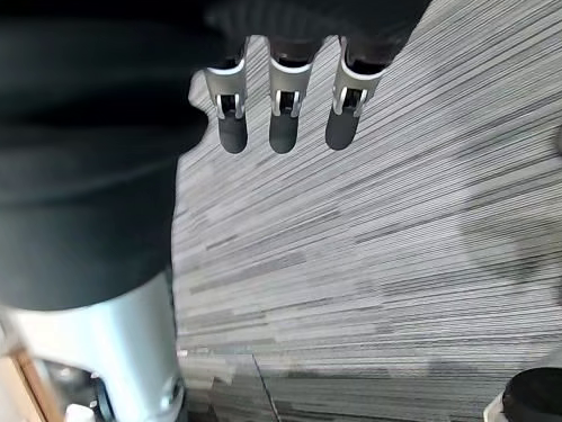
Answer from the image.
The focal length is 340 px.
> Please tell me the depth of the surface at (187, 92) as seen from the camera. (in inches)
Around 2.6 inches.
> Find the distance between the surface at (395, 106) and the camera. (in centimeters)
62.0 centimeters, roughly.
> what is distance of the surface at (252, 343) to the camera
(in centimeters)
99.0 centimeters, roughly.
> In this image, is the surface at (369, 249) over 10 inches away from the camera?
Yes.
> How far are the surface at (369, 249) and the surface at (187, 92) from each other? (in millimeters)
Just about 676 millimeters.
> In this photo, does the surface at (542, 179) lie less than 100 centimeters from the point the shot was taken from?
Yes.
